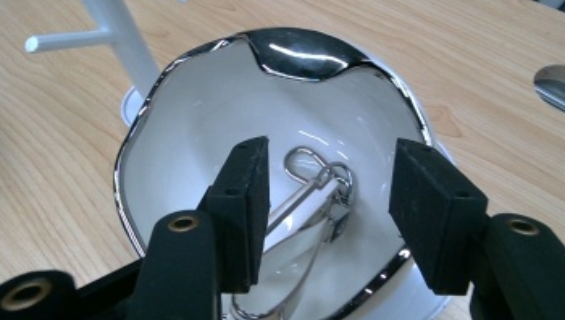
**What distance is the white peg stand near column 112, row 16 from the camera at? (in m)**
0.192 meters.

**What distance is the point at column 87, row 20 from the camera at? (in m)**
0.340 meters.

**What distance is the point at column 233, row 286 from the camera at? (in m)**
0.080 meters.

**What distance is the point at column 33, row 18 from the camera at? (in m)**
0.347 meters.

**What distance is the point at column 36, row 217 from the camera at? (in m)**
0.242 meters.

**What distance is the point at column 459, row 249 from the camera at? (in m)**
0.076 meters.

